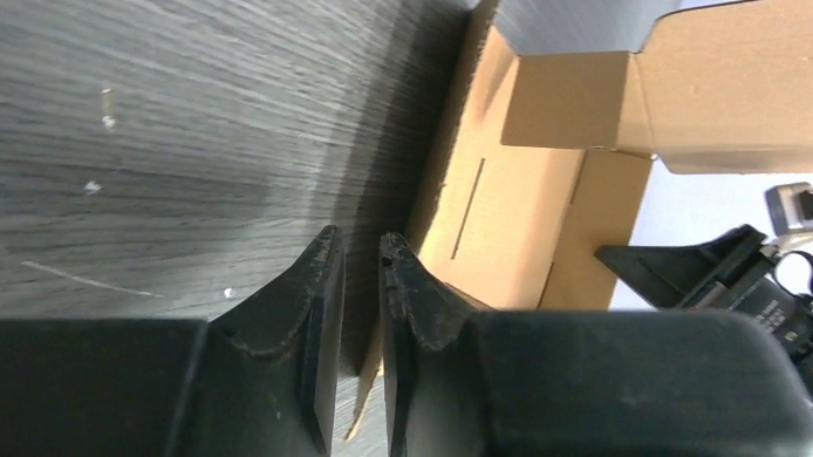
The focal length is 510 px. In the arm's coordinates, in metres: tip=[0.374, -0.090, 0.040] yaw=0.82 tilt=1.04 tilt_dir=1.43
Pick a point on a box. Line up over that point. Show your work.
Box: pixel (735, 99)
Where the gripper would land: (290, 216)
Error right in the picture ≈ 0.249 m
Error up in the picture ≈ 0.010 m
Picture right, in the arm's axes = (cos(yaw), sin(yaw)) = (cos(0.82), sin(0.82)) = (0.682, 0.731)
Picture up, in the arm's axes = (-sin(yaw), cos(yaw)) = (-0.731, 0.682)
Move = error right × picture right + error up × picture up = 0.249 × (0.682, 0.731) + 0.010 × (-0.731, 0.682) = (0.163, 0.189) m
Target = tip + move = (0.374, -0.090) + (0.163, 0.189) = (0.537, 0.099) m
Length of the move = √(0.163² + 0.189²) = 0.250 m
Lined up before moving (within 0.02 m)? 0.250 ≥ 0.02, so no
